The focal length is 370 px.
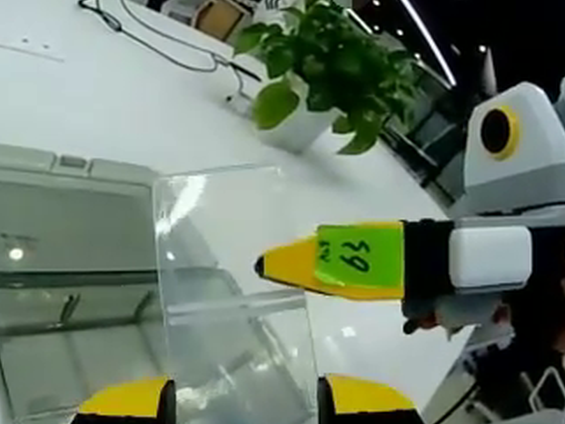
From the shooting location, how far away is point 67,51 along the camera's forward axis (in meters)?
0.427

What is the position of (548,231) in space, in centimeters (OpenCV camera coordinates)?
(10.6, 0.7, 12.0)

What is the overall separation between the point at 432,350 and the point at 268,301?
1.500 ft

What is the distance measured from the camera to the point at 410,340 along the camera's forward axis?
0.474m

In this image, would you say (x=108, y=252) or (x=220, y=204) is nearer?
(x=220, y=204)

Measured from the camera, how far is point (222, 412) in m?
0.119

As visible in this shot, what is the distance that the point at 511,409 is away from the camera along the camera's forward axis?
6.348 feet

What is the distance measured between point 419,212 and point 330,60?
800 mm

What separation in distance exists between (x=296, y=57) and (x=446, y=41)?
5.165 metres

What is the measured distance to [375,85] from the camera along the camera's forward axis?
0.608m

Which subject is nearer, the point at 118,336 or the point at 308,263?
the point at 308,263

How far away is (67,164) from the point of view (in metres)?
0.241

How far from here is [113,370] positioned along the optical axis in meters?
0.184

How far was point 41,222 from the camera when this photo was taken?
0.192 meters

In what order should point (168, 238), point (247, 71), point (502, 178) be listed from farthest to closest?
point (247, 71) → point (502, 178) → point (168, 238)

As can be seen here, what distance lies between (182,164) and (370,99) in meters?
0.363

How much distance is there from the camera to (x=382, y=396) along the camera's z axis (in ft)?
0.303

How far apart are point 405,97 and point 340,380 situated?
2.079 feet

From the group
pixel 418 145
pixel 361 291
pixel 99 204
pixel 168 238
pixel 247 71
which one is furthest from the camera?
pixel 418 145

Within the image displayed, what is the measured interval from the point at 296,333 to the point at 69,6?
76.3 cm

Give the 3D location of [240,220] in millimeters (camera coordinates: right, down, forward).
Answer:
(-17, 3, 147)

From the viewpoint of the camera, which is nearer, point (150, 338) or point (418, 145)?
point (150, 338)

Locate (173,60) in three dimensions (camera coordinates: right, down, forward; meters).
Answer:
(-0.215, -0.309, 0.687)
